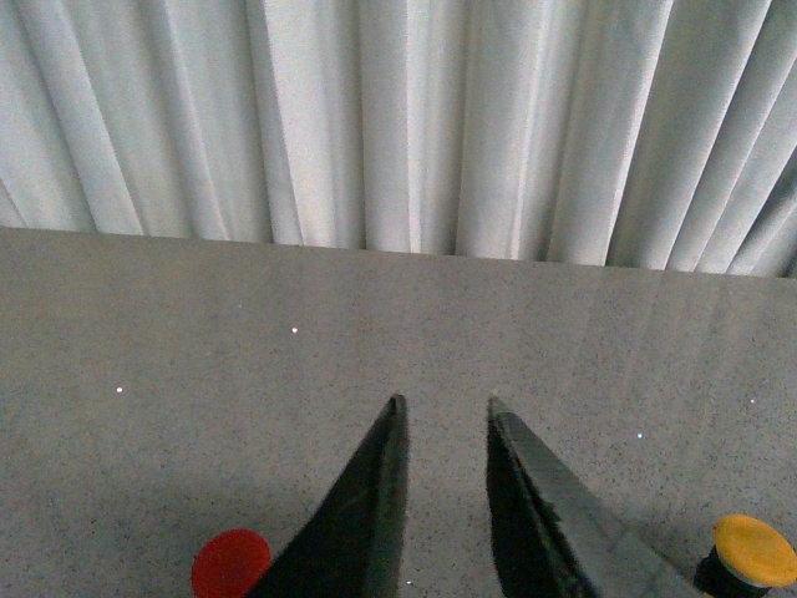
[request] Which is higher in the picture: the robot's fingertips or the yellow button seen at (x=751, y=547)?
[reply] The robot's fingertips.
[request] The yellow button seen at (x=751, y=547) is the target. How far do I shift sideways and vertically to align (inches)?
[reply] 6.9in to the right, then 6.6in down.
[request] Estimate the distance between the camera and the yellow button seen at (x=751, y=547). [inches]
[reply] Around 10.0in.
